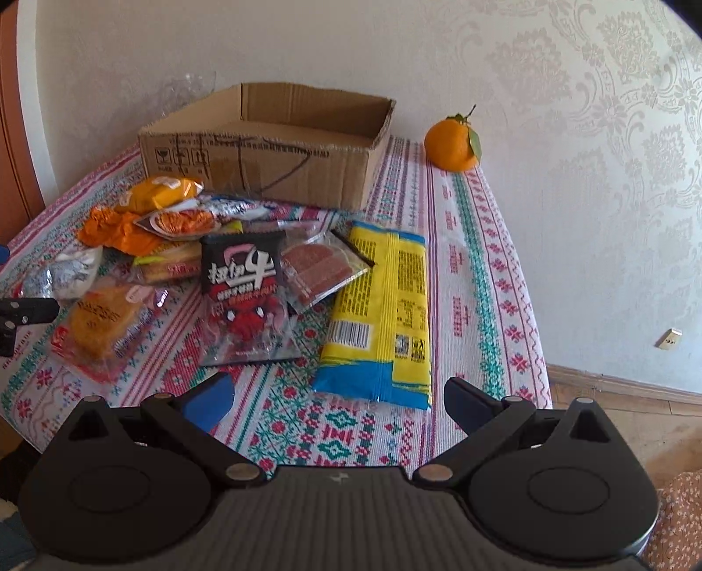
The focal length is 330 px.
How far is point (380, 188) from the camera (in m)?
0.362
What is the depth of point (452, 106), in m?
0.441
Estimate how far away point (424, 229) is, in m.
0.310
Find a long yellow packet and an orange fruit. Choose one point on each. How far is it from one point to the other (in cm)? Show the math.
Long yellow packet: at (376, 348), depth ≈ 18.8 cm
Orange fruit: at (447, 141), depth ≈ 40.1 cm
Gap across the image ≈ 28.2 cm
Depth gap = 40.1 − 18.8 = 21.3 cm
Distance = √(gap across the image² + depth gap²) = √(28.2² + 21.3²) = 35.3 cm
